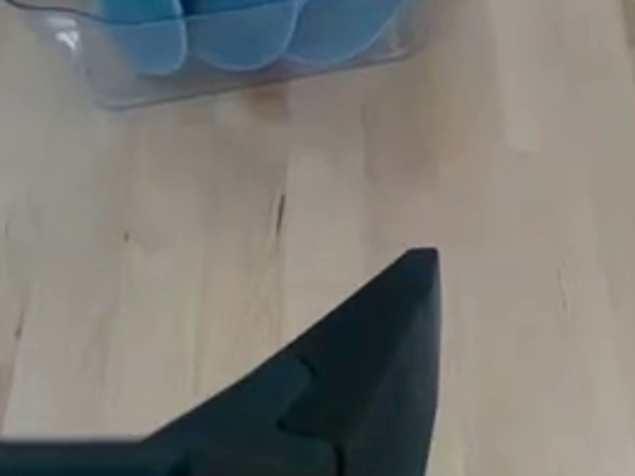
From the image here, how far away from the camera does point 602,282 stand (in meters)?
0.45

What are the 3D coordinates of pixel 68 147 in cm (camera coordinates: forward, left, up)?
(52.4, 15.0, 5.7)

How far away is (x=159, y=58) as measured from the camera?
48.8 centimetres

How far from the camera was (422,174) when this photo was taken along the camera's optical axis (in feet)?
1.61

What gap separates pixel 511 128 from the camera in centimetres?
49.9

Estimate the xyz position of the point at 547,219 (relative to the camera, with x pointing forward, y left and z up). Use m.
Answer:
(0.468, -0.141, 0.011)

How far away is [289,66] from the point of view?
0.53m

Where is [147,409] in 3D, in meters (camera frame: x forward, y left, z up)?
(0.444, 0.085, -0.089)

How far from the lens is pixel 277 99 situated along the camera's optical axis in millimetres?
526

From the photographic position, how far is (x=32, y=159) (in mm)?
522

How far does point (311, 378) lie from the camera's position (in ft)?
0.23

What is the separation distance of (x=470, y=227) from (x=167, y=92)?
214 millimetres

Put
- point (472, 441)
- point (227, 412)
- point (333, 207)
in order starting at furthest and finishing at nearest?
1. point (333, 207)
2. point (472, 441)
3. point (227, 412)

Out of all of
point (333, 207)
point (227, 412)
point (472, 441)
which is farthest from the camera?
point (333, 207)

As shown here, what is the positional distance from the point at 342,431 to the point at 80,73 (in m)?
0.51

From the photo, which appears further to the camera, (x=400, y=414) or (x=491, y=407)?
(x=491, y=407)

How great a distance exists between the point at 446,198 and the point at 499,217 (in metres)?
0.04

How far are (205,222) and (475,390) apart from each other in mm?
188

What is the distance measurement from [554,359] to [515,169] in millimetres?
125

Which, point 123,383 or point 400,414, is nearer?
point 400,414

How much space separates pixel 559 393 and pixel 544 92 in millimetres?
205

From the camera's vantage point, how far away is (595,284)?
44.5cm

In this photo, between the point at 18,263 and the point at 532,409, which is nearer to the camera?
the point at 532,409
